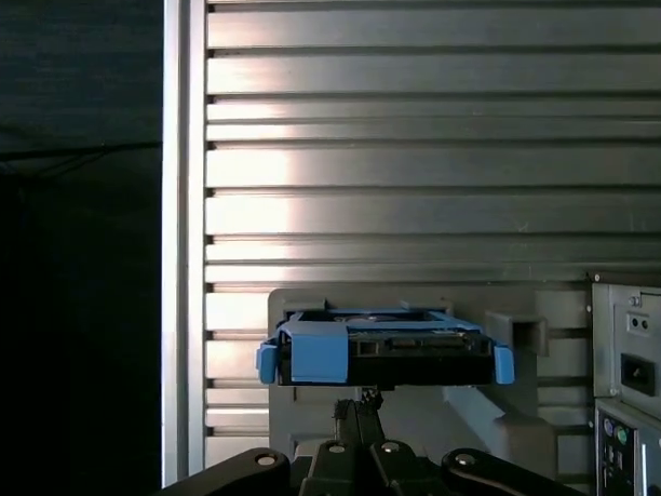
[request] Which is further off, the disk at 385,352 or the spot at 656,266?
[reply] The spot at 656,266
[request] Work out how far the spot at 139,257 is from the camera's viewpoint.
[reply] 1.153 m
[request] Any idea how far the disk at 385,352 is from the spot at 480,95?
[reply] 0.256 m
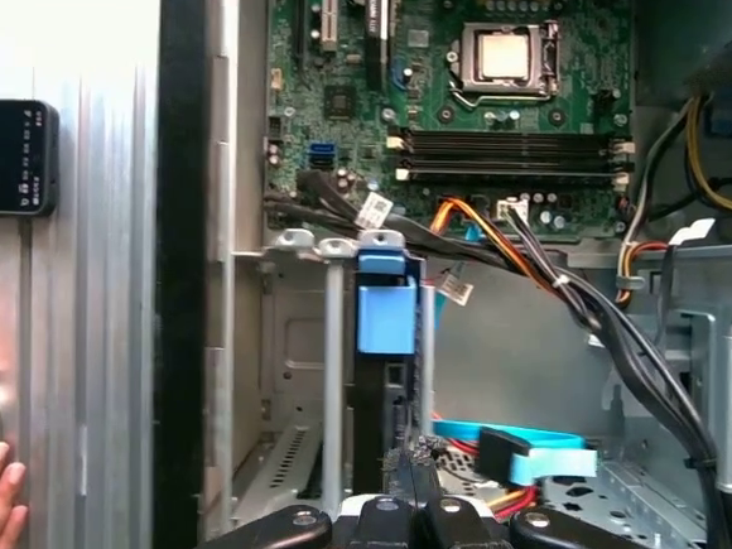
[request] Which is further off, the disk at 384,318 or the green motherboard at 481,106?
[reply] The green motherboard
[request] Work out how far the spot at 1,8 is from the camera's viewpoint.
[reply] 0.356 m
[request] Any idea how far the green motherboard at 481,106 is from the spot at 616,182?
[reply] 0.100 m
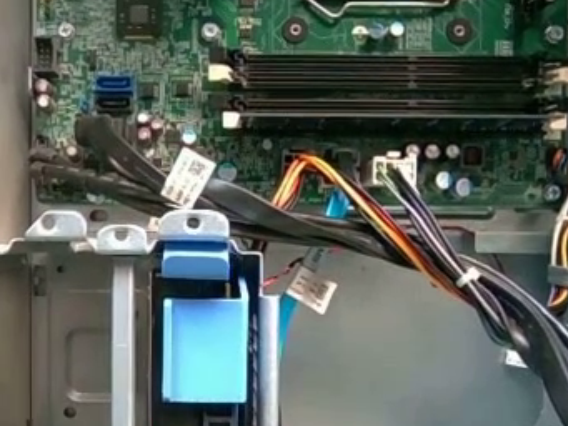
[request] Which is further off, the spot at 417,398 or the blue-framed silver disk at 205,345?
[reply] The spot at 417,398
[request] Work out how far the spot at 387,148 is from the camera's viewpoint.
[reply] 0.304 m
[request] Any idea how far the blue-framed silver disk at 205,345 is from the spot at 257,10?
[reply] 0.193 m
